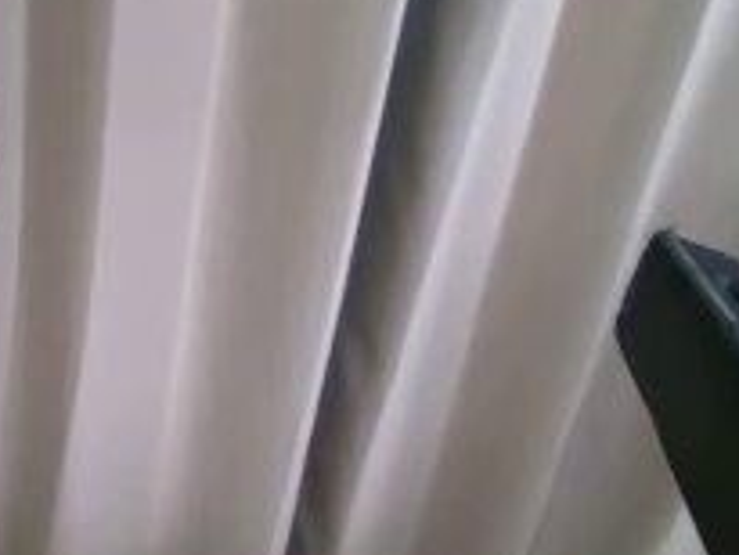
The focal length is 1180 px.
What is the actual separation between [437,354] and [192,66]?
0.37 metres

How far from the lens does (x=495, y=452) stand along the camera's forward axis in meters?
1.21

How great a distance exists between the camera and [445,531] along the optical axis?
130.1cm

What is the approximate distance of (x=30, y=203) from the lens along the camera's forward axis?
3.068ft

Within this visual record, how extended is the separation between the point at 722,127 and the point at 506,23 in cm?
28.7

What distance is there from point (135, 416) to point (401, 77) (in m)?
0.41

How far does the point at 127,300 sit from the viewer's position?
3.247ft

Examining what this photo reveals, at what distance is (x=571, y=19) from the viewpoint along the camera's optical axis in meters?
0.97

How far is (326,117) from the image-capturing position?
2.998 ft

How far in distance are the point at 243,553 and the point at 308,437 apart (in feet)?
0.59

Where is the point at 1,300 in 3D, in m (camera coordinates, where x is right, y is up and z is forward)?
(-0.319, -0.018, 0.994)

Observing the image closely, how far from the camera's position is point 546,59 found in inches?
38.67

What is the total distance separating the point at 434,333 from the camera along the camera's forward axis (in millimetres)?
1076

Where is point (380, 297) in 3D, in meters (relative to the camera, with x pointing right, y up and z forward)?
(0.005, -0.016, 1.032)

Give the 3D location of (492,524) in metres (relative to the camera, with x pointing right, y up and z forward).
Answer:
(0.120, -0.254, 1.264)

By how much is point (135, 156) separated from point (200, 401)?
0.31 meters

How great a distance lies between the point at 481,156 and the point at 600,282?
0.585ft

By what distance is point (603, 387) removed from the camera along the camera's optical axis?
4.154ft
